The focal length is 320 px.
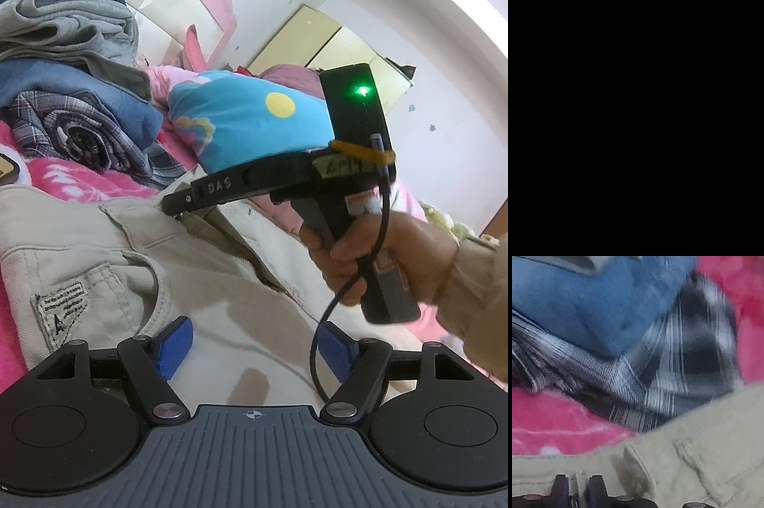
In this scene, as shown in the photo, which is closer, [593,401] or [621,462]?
[621,462]

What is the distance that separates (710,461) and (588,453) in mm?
71

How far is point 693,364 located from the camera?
251 mm

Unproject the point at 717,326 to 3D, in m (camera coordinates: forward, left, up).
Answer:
(0.271, -0.068, 0.047)

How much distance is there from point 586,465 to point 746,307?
0.242 meters

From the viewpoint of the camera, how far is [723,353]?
25.0cm

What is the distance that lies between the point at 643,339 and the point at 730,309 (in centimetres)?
12.1

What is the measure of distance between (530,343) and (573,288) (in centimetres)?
4.3

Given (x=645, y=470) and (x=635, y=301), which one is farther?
(x=635, y=301)

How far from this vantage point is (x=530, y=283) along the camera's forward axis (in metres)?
0.181

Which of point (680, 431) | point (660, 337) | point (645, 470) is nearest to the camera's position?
point (645, 470)

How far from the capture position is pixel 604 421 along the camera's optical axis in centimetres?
20.8

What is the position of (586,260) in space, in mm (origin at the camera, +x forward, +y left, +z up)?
(182, 28, 72)

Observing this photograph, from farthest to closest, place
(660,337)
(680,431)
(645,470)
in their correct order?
(660,337) → (680,431) → (645,470)

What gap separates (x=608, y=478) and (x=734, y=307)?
228mm

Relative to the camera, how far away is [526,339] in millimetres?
190

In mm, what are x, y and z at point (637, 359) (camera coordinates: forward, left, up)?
(223, 0, 15)

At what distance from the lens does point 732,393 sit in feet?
0.743

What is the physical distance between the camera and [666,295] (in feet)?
0.873

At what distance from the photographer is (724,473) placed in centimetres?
18.2

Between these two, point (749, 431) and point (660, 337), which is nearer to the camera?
point (749, 431)

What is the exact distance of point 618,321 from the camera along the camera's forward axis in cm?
18.6

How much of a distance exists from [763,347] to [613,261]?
0.547 feet
